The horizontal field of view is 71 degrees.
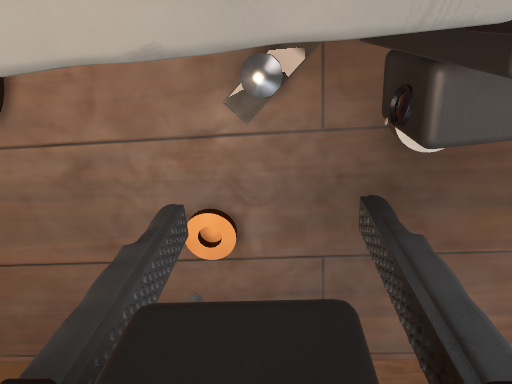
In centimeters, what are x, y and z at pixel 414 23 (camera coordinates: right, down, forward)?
(1.8, -1.9, 4.0)

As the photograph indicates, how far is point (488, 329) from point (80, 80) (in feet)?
1.016

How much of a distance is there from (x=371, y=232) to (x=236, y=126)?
180 millimetres

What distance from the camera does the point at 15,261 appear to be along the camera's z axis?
14.14 inches

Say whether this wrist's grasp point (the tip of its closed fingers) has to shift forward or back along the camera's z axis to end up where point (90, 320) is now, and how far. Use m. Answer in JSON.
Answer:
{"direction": "back", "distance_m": 0.073}

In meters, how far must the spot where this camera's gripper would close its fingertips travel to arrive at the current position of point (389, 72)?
0.084

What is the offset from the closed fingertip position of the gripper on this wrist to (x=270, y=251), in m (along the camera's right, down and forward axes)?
(0.007, 0.045, 0.170)

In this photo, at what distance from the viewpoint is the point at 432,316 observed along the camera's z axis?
0.089m

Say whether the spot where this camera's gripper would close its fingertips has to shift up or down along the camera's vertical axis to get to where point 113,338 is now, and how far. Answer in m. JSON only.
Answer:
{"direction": "down", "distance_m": 0.027}

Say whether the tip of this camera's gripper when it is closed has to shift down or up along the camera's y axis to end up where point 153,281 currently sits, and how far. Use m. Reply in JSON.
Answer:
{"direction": "down", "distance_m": 0.020}

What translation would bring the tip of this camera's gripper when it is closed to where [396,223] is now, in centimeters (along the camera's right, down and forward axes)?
(4.6, 0.0, -3.4)

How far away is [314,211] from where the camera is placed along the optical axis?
1.049 ft

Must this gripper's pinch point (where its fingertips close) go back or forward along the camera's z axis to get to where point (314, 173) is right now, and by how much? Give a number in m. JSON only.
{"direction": "forward", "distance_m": 0.139}

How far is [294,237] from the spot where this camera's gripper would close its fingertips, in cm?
16.8

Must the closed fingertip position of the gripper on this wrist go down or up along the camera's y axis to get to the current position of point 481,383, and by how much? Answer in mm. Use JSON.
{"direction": "down", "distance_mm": 27}

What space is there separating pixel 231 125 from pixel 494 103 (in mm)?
227

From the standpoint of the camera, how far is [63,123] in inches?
11.94

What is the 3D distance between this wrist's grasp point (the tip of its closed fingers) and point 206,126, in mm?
153

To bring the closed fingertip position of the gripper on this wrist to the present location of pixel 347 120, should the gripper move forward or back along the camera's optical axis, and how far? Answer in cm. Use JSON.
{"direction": "forward", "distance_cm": 12.0}

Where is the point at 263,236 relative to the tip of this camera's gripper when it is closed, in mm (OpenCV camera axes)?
(0, 30, 164)
